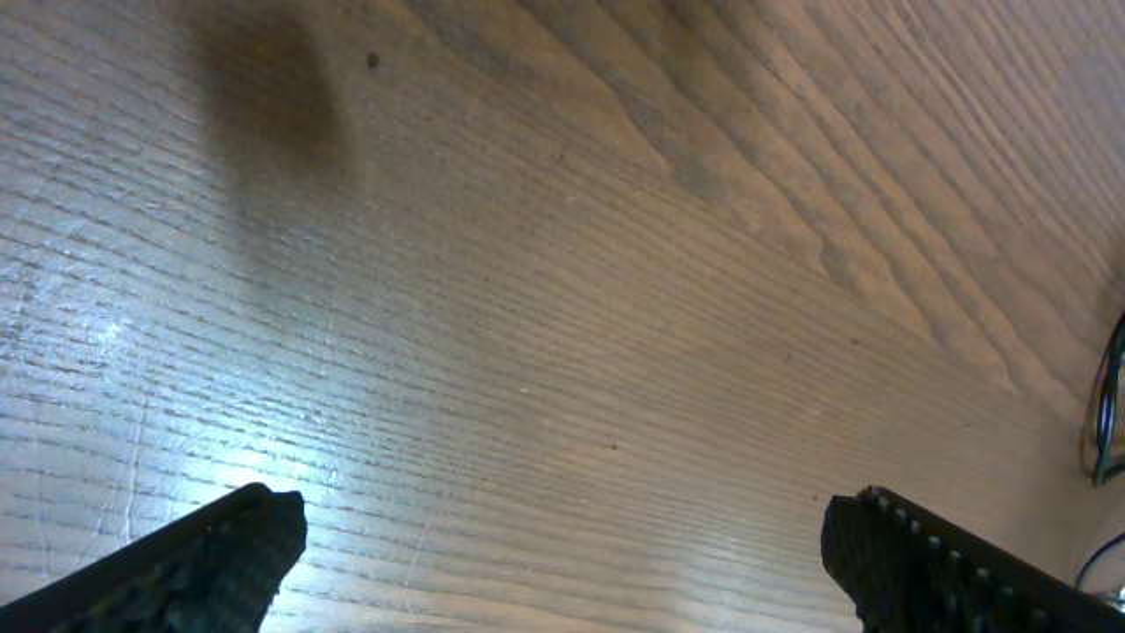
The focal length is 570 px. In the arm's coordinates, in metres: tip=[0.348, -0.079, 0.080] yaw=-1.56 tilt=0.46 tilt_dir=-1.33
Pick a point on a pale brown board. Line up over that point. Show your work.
Pale brown board: pixel (580, 278)
Going straight down, the gripper lands at: (434, 335)
Error right in the image ≈ 0.048 m
Error up in the image ≈ 0.012 m
Image right, in the arm's axes = (cos(yaw), sin(yaw)) = (cos(-1.56), sin(-1.56)) = (0.011, -1.000)
Image up, in the arm's axes = (-sin(yaw), cos(yaw)) = (1.000, 0.011)
Move = error right × image right + error up × image up = 0.048 × (0.011, -1.000) + 0.012 × (1.000, 0.011) = (0.013, -0.048) m
Goal = tip + move = (0.348, -0.079) + (0.013, -0.048) = (0.361, -0.127) m
Distance to move = √(0.013² + (-0.048)²) = 0.050 m
Lined up before the move (within 0.02 m)? 0.050 ≥ 0.02, so no
